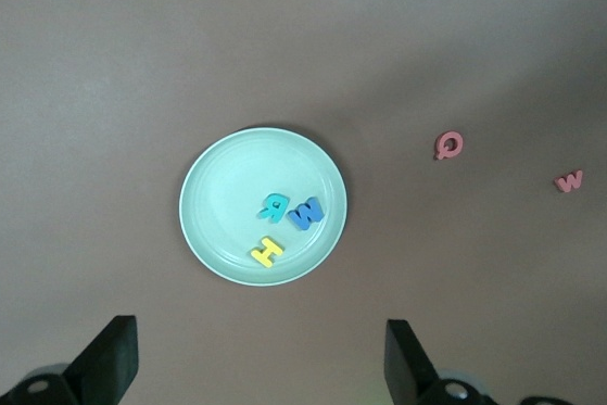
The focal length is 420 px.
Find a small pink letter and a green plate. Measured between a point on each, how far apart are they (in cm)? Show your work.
Small pink letter: at (449, 144), depth ≈ 53.4 cm
Green plate: at (255, 163), depth ≈ 50.7 cm
Difference across the image ≈ 24.5 cm
Depth difference = 53.4 - 50.7 = 2.7 cm
Distance = √(difference across the image² + depth difference²) = √(24.5² + 2.7²) = 24.6 cm
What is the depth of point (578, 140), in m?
0.56
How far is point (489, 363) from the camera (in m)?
0.64
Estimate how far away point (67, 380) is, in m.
0.11
